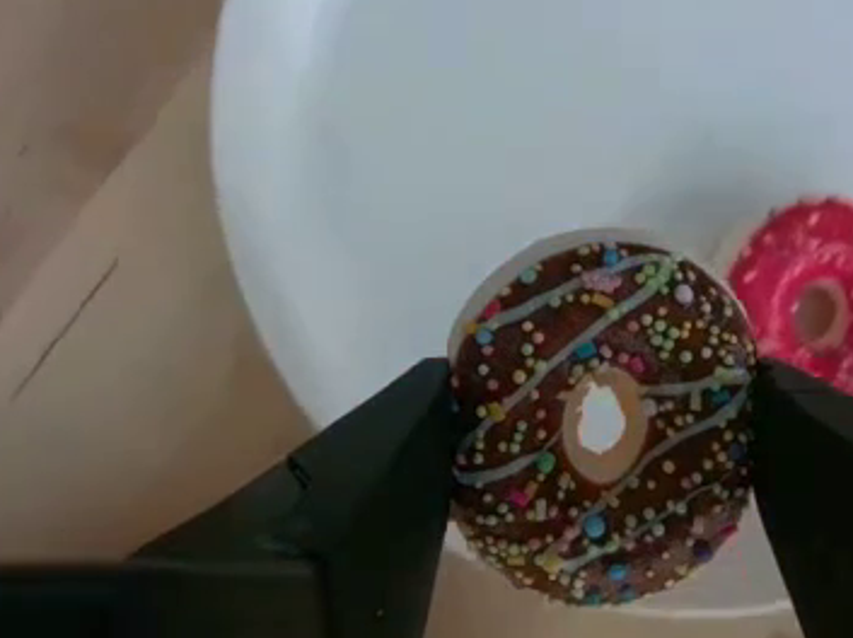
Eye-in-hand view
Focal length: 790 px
* **range to the small red donut @ [830, 300]:** 165 millimeters.
* **the brown sprinkled donut @ [602, 424] grip opening:** 36 millimeters.
* **spatial distance the brown sprinkled donut @ [602, 424] to the small red donut @ [830, 300]:** 86 millimeters.
* **the brown sprinkled donut @ [602, 424] z-depth:** 99 millimeters.
